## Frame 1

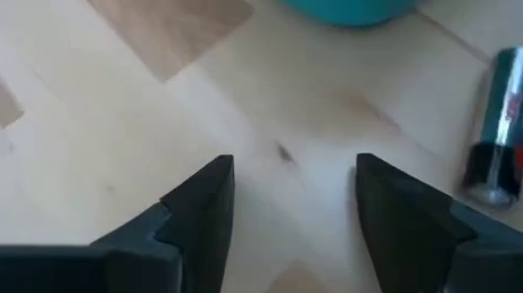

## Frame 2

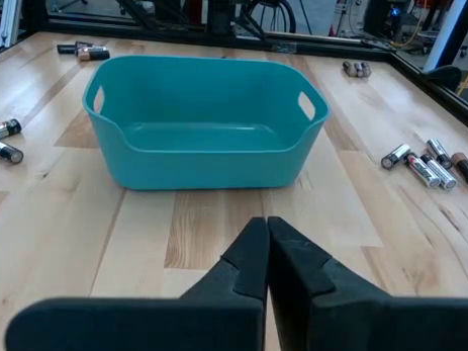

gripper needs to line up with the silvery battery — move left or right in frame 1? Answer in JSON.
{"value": "right"}

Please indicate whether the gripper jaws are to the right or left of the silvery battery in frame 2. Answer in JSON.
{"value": "left"}

